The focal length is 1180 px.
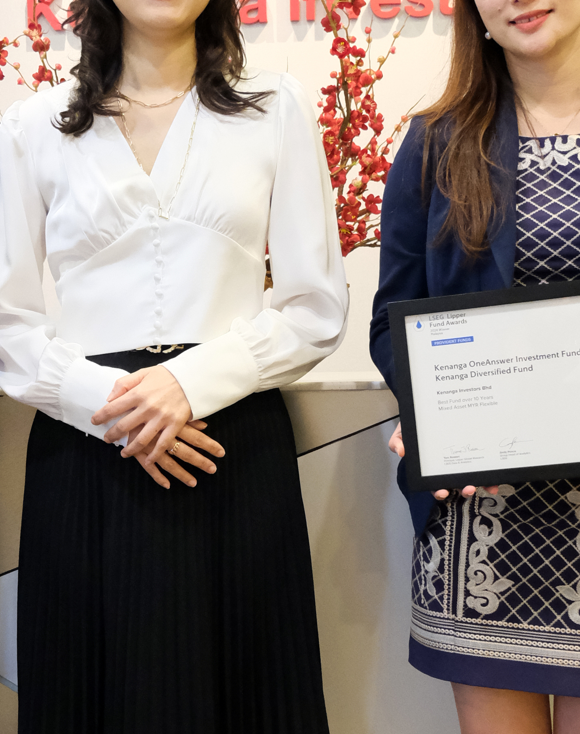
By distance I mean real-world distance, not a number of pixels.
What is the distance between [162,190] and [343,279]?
31 centimetres

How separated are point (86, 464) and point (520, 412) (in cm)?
59

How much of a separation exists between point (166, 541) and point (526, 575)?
1.63ft

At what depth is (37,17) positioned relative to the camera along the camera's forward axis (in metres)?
3.43

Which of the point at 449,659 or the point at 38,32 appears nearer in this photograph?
the point at 449,659

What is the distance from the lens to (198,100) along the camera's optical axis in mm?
1715

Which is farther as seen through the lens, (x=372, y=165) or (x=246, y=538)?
(x=372, y=165)

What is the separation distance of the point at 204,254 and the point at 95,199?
0.56 feet

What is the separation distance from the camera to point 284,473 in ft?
5.57

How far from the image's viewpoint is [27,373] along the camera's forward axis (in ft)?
5.37

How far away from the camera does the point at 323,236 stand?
5.63 ft

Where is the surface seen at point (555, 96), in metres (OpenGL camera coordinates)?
(0.36, 0.37, -1.73)

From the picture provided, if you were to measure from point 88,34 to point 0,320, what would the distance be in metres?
0.43

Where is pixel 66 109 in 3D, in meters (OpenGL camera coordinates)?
(-0.32, 0.37, -1.69)

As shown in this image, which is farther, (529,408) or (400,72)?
(400,72)

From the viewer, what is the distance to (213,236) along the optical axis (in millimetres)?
1653

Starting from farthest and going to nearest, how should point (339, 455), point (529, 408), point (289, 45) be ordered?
point (289, 45)
point (339, 455)
point (529, 408)

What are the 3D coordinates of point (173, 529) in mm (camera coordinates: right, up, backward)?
(-160, -224, -1606)

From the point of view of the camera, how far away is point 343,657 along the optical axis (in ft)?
6.61

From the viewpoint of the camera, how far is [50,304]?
3572 mm

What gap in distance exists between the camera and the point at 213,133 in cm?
169

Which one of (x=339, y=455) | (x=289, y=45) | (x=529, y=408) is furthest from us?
(x=289, y=45)

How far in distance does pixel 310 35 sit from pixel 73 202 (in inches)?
81.1
